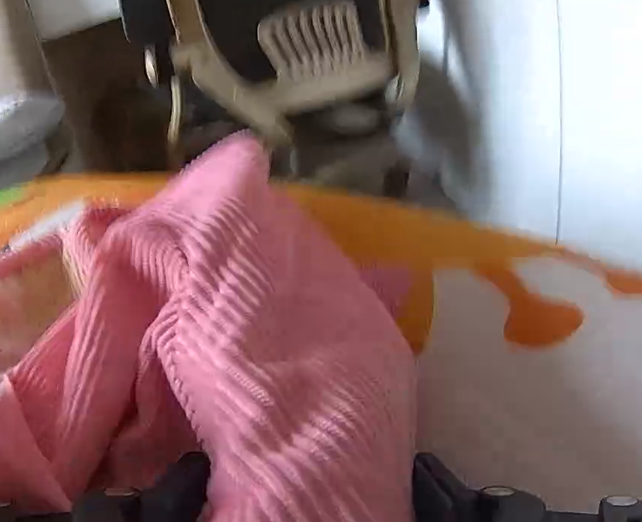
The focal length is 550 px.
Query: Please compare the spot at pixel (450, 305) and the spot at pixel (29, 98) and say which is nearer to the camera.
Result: The nearer one is the spot at pixel (450, 305).
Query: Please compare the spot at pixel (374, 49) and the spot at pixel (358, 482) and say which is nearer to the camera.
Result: The nearer one is the spot at pixel (358, 482).
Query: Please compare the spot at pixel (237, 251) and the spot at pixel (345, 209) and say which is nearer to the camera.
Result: The nearer one is the spot at pixel (237, 251).
